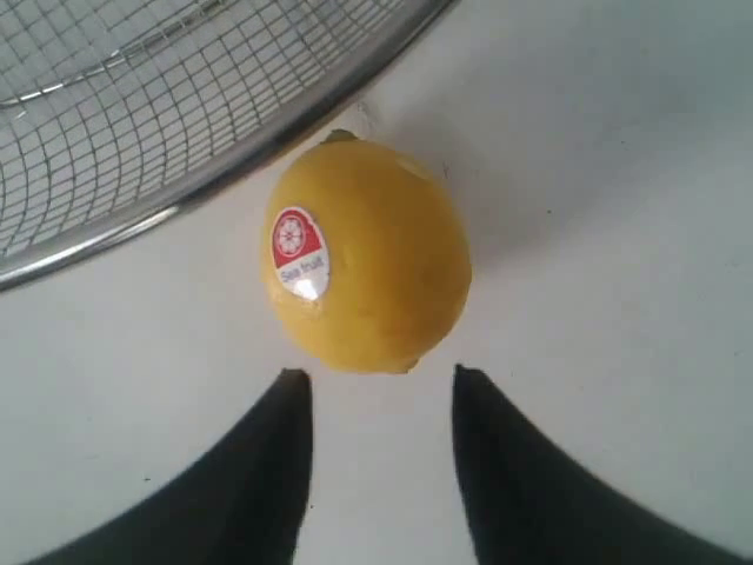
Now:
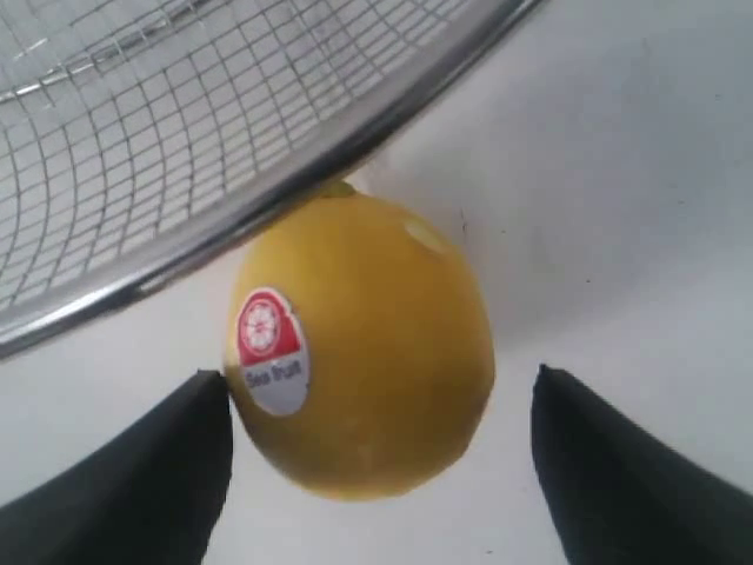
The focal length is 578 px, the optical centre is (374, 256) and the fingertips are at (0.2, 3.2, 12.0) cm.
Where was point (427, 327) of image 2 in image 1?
[417, 230]
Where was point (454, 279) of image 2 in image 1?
[436, 195]
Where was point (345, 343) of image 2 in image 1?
[355, 241]
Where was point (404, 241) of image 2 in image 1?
[396, 171]
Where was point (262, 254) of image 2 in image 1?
[287, 183]
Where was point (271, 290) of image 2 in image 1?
[297, 207]
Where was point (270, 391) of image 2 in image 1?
[300, 282]
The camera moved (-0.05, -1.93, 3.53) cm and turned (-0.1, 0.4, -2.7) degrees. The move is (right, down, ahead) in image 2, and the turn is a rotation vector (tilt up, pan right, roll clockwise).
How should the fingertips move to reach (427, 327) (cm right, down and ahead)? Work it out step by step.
Same point in image 1: (417, 230)
Lens distortion: small
Corrected for the turn = (417, 230) rotated by (0.1, -0.4, 2.7) degrees = (414, 231)
Shift in y = 231 − 327 = -96 px
Pixels from centre = 231 − 256 = -25 px
Depth = (focal length × move down − pixels from centre × move ahead) ÷ shift = (578 × (-1.93) − (-25) × 3.53) ÷ (-96) = (-1115.54 − (-88.25)) ÷ (-96) = -1027.29 ÷ (-96) = 10.7 cm
Right of the camera = (x − centre x) × depth ÷ focal length = (427 − 374) × 10.7 ÷ 578 = 1.0 cm
Down from the camera = (y − centre y) × depth ÷ focal length = (327 − 256) × 10.7 ÷ 578 = 1.3 cm
Offset = (right, down, depth) − fingertips = (1.0, 1.3, 10.7) − (0.2, 3.2, 12.0) = (0.8, -1.9, -1.3) cm
Is that point where the fingertips would close? no
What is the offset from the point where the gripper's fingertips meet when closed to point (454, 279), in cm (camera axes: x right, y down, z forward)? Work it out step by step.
Same point in image 1: (436, 195)
Lens distortion: small
Corrected for the turn = (436, 195) rotated by (0.1, -0.4, 2.7) degrees = (435, 197)
Shift in y = 197 − 279 = -82 px
Pixels from centre = 197 − 256 = -59 px
Depth = (focal length × move down − pixels from centre × move ahead) ÷ shift = (578 × (-1.93) − (-59) × 3.53) ÷ (-82) = (-1115.54 − (-208.27)) ÷ (-82) = -907.27 ÷ (-82) = 11.1 cm
Right of the camera = (x − centre x) × depth ÷ focal length = (454 − 374) × 11.1 ÷ 578 = 1.5 cm
Down from the camera = (y − centre y) × depth ÷ focal length = (279 − 256) × 11.1 ÷ 578 = 0.4 cm
Offset = (right, down, depth) − fingertips = (1.5, 0.4, 11.1) − (0.2, 3.2, 12.0) = (1.3, -2.8, -0.9) cm
Is that point where the fingertips would close? no
